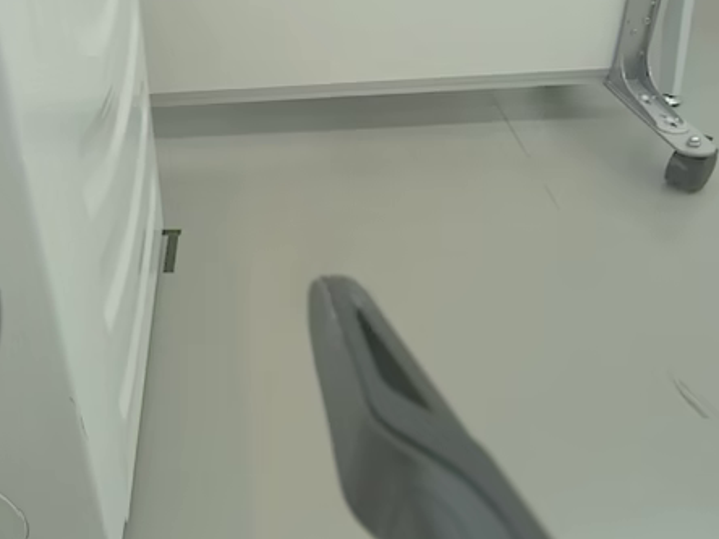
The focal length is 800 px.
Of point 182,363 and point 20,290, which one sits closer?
point 20,290

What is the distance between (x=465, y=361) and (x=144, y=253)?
294 mm

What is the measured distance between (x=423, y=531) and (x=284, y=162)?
953 millimetres

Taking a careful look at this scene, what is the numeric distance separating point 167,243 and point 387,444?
31.61 inches

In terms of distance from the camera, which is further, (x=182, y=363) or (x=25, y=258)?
(x=182, y=363)

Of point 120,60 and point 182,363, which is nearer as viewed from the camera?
point 120,60

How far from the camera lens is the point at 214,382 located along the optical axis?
0.709 m

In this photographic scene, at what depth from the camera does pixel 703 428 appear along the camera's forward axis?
0.725 metres

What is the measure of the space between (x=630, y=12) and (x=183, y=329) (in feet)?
2.124

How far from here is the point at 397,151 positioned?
3.442ft

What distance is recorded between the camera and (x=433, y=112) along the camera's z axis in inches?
44.55

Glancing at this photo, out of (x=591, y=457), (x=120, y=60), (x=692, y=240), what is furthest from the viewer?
(x=692, y=240)

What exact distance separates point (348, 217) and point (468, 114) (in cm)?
29.4

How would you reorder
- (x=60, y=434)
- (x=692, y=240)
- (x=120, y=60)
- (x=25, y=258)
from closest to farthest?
(x=25, y=258), (x=60, y=434), (x=120, y=60), (x=692, y=240)

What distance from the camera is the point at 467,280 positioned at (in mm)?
853

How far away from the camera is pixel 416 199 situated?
96.5 cm

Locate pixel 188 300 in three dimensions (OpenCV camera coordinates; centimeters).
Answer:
(-16.6, 3.1, 79.4)

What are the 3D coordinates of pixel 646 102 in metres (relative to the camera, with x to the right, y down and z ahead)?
(0.318, -0.195, 1.041)

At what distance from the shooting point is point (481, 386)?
740 millimetres

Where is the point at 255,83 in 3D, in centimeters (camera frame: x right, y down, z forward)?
(-12.7, -23.4, 100.5)

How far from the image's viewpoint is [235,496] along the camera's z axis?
0.619m

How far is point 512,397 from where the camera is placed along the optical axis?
28.88 inches

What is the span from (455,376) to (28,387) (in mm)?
421
